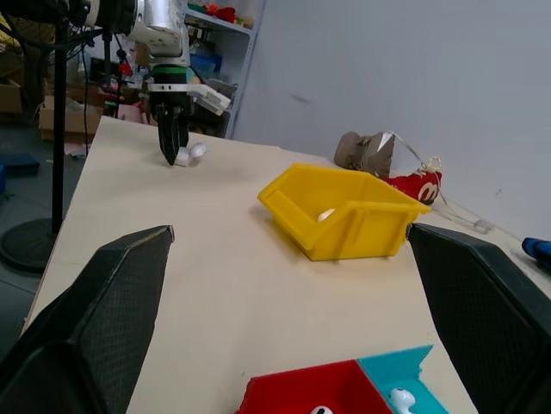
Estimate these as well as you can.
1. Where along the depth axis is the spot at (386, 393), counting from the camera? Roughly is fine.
23 cm
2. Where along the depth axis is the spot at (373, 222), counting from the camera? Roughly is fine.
39 cm
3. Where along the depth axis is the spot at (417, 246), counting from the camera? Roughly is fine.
10 cm
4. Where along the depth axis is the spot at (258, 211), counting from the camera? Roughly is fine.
48 cm
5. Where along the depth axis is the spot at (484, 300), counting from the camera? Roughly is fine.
7 cm
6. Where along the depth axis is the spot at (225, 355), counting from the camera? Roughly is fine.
23 cm
